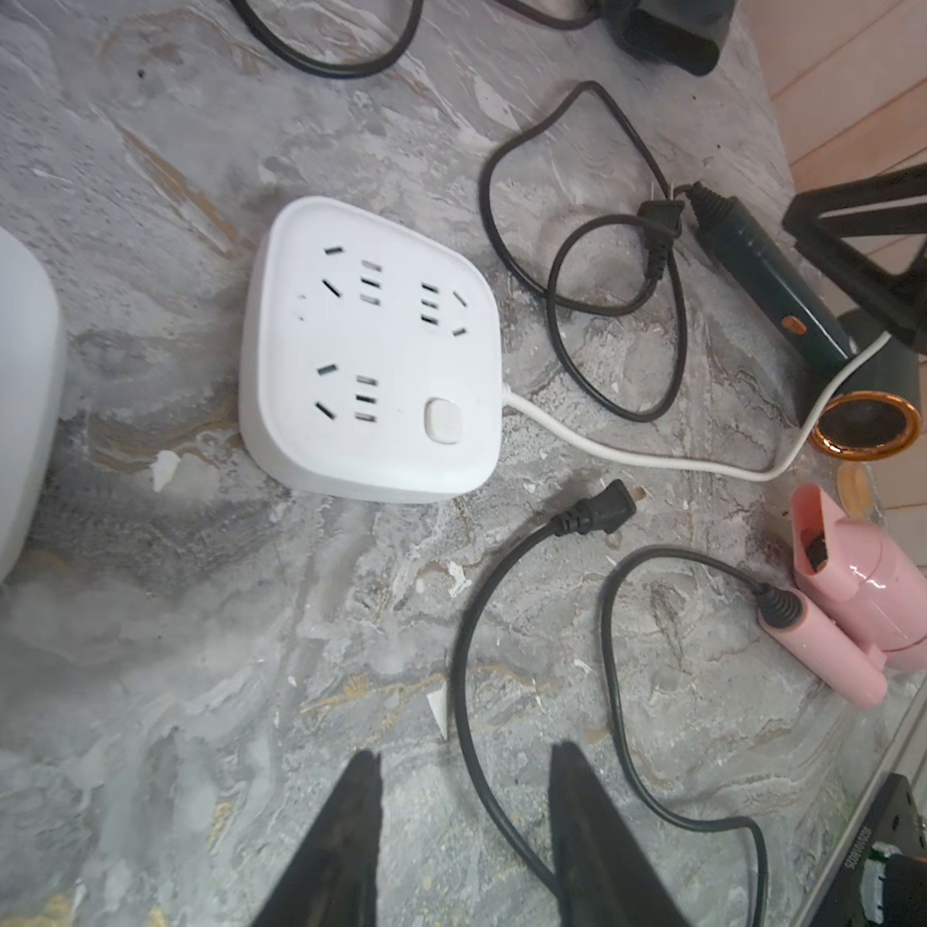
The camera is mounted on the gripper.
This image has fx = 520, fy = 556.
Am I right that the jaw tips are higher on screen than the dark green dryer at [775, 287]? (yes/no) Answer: No
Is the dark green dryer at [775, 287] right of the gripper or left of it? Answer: Right
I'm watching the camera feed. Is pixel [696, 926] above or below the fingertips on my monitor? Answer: Below
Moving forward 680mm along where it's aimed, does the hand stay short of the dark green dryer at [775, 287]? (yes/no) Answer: No
